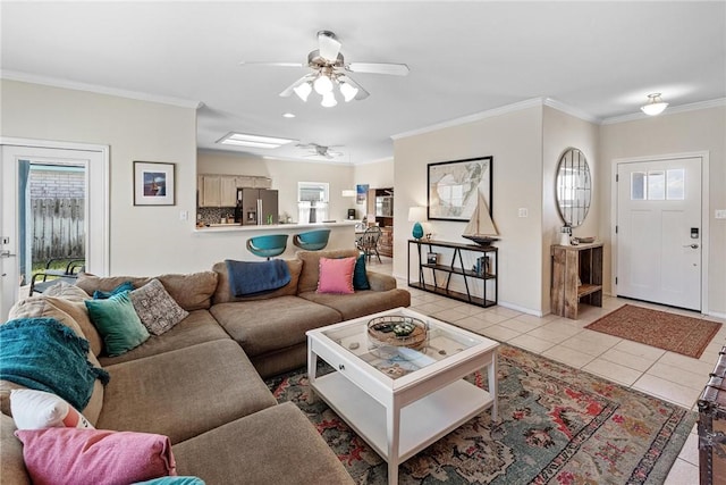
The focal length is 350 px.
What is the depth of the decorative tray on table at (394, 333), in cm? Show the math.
Edges: (367, 327), (427, 334)
Real span ≈ 39.7 cm
Span in the image = √((427 − 367)² + (334 − 327)²) = 60 px
Depth = focal length × real span / span in the image = 350 × 39.7 / 60 = 231.6 cm
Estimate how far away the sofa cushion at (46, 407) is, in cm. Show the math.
Edges: (14, 422), (90, 423)
Real span ≈ 21.0 cm
Span in the image = √((90 − 14)² + (423 − 422)²) = 76 px
Depth = focal length × real span / span in the image = 350 × 21.0 / 76 = 96.7 cm
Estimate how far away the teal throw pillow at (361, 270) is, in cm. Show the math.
Edges: (359, 254), (365, 290)
Real span ≈ 39.5 cm
Span in the image = √((365 − 359)² + (290 − 254)²) = 36 px
Depth = focal length × real span / span in the image = 350 × 39.5 / 36 = 384.0 cm
